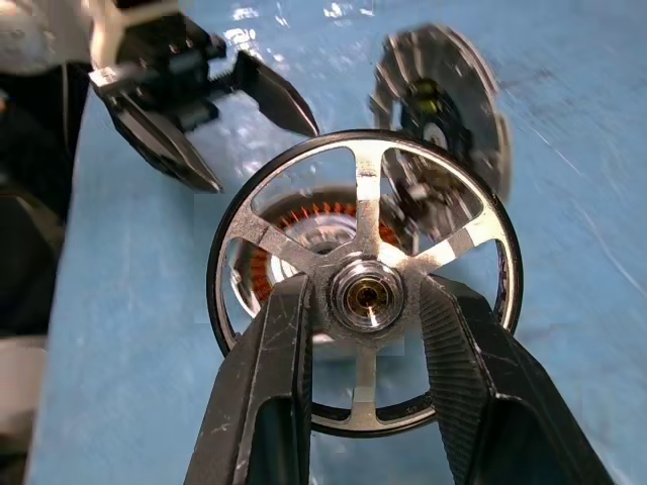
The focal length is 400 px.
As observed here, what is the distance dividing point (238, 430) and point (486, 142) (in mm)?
119

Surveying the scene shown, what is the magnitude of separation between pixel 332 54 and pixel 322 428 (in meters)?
0.342

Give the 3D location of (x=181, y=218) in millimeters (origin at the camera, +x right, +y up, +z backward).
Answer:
(-90, 16, -261)

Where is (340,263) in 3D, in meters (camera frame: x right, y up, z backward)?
(0.005, -0.005, -0.097)

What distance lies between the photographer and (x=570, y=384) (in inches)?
6.78

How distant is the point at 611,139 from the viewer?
9.94 inches

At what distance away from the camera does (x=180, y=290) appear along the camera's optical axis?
0.227m

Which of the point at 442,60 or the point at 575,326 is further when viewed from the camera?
the point at 575,326

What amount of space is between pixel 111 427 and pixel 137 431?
14 mm

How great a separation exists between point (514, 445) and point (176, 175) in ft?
0.573

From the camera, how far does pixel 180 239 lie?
0.819 feet

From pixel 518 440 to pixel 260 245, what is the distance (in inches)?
2.64

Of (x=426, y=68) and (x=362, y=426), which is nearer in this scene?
(x=362, y=426)

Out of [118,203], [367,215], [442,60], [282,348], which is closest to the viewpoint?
[282,348]

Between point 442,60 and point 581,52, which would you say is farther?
point 581,52

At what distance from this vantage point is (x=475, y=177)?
9.8 centimetres

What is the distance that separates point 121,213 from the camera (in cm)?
27.3

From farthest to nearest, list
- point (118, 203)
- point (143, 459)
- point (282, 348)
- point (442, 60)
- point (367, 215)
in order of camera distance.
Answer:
point (118, 203), point (143, 459), point (442, 60), point (367, 215), point (282, 348)

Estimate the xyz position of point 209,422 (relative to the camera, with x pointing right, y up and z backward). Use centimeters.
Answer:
(-1.7, -2.7, -6.0)

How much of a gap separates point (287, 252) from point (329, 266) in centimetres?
1.1

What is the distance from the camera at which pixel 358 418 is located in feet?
0.334

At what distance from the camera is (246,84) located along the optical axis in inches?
9.27

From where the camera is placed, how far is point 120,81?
0.192 metres
